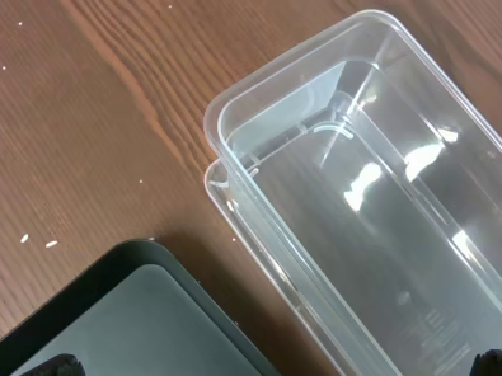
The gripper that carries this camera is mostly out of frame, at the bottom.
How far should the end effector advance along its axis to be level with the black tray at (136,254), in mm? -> 172 mm.
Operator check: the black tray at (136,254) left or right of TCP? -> I'd say left.
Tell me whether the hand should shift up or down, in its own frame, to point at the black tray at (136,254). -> Move the gripper down.
